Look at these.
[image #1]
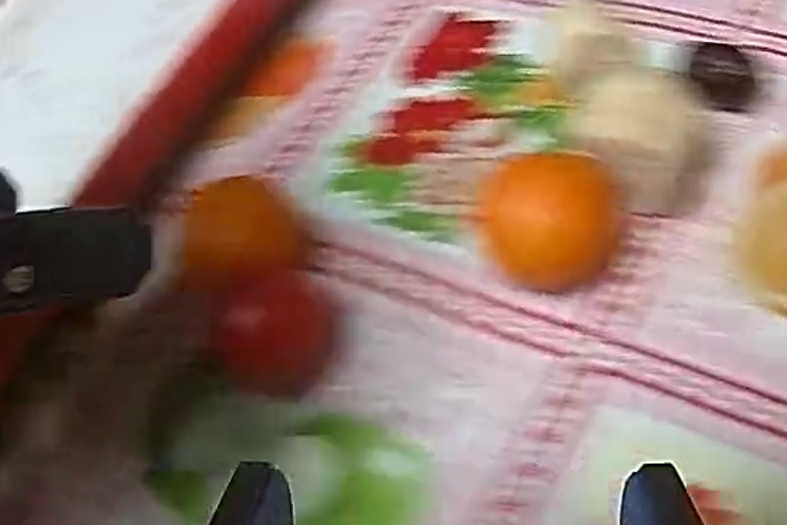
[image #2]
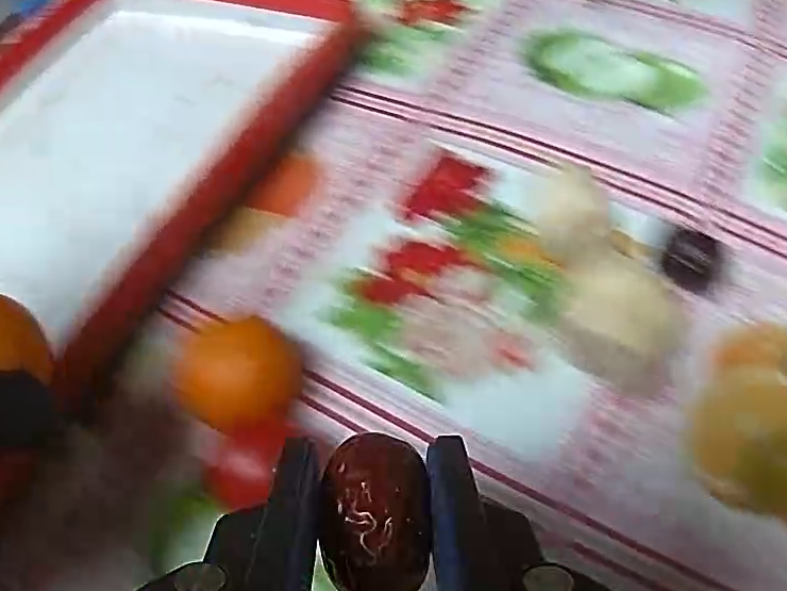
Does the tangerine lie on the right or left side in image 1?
right
